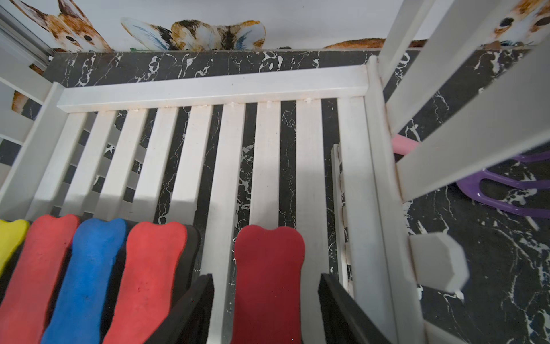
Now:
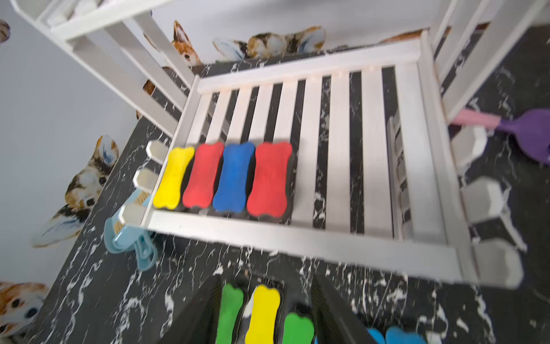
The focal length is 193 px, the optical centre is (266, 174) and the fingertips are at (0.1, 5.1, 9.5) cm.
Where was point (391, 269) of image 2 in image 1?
out of view
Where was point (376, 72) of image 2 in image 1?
[315, 106]
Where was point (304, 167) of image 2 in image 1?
[213, 254]
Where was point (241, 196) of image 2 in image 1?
[93, 334]
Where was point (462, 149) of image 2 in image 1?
[426, 256]
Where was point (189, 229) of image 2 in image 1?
out of view
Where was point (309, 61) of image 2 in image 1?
[228, 79]
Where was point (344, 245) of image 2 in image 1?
out of view
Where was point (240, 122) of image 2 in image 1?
[124, 164]
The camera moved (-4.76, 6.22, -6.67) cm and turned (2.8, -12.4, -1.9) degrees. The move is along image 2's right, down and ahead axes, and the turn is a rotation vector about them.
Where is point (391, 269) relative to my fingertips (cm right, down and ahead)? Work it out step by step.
Same point in image 1: out of view, so can't triangulate
Depth by eye ≈ 13.3 cm
Right of the camera ≈ 8.6 cm
Down from the camera ≈ 6.2 cm
Offset = (right, down, depth) - fingertips = (8.6, 6.2, 13.3) - (0.1, 5.1, 9.5) = (8.5, 1.1, 3.8) cm
Would the fingertips close on that exact spot? no
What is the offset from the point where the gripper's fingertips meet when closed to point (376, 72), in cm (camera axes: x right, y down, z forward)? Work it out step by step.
Same point in image 1: (315, 106)
Lens distortion: small, but non-square pixels can throw off triangulation
Depth by eye ≈ 20.9 cm
Right of the camera ≈ 12.0 cm
Down from the camera ≈ -10.3 cm
Offset = (right, down, depth) - fingertips = (12.0, -10.3, 20.9) - (0.1, 5.1, 9.5) = (11.9, -15.4, 11.4) cm
Would the fingertips close on that exact spot? no
